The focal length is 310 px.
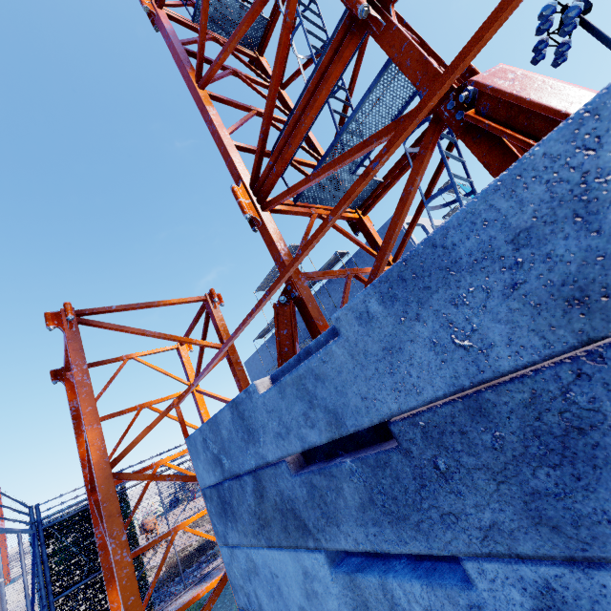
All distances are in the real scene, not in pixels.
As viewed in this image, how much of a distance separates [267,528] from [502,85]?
3.16 metres

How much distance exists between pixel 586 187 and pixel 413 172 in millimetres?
1961

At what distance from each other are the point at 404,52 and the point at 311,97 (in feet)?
3.71

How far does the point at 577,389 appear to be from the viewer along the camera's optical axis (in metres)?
0.80

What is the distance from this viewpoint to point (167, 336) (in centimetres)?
536

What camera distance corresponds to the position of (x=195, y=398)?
7348mm

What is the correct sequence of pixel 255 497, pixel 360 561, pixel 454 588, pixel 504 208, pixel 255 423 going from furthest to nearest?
1. pixel 255 497
2. pixel 255 423
3. pixel 360 561
4. pixel 454 588
5. pixel 504 208

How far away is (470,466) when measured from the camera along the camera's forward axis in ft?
3.39

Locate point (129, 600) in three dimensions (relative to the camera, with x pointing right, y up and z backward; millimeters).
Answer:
(-2006, -3364, -3479)

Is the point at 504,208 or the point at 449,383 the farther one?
the point at 449,383

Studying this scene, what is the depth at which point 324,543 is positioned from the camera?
1.67 metres

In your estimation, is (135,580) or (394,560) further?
(135,580)

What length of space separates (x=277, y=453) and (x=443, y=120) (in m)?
2.68

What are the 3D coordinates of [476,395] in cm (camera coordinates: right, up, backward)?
(55, -29, -99)

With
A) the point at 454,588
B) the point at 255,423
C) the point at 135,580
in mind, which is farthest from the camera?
the point at 135,580

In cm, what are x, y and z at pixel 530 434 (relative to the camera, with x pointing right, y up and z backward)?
(66, -38, -89)

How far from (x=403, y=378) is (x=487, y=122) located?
1805 millimetres

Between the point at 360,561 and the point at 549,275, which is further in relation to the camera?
the point at 360,561

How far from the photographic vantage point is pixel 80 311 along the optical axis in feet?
15.8

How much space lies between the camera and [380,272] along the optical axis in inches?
115

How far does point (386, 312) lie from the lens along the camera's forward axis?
120cm

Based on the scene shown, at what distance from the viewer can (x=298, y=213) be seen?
15.5 feet

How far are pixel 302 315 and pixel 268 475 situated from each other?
1.97 metres
